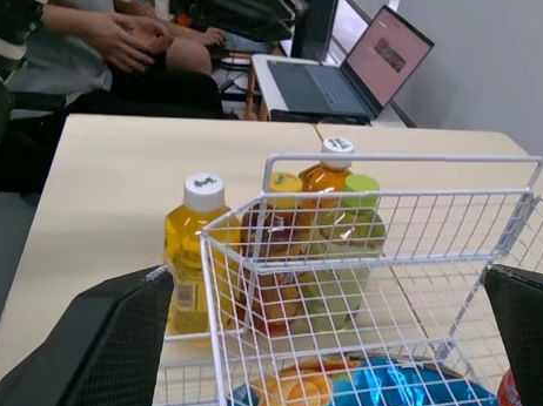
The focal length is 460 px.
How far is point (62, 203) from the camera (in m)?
0.532
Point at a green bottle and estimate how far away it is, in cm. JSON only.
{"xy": [350, 231], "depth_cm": 37.6}
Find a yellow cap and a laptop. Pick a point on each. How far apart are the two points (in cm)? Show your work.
Yellow cap: at (286, 182), depth: about 36.6 cm
Laptop: at (354, 90), depth: about 114.2 cm
Gap in the image plane: about 35.6 cm
Depth gap = 114.2 - 36.6 = 77.6 cm
Straight-line distance = sqrt(gap in the image plane^2 + depth gap^2) = sqrt(35.6^2 + 77.6^2) = 85.4 cm
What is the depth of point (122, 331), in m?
0.073
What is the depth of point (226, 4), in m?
0.367
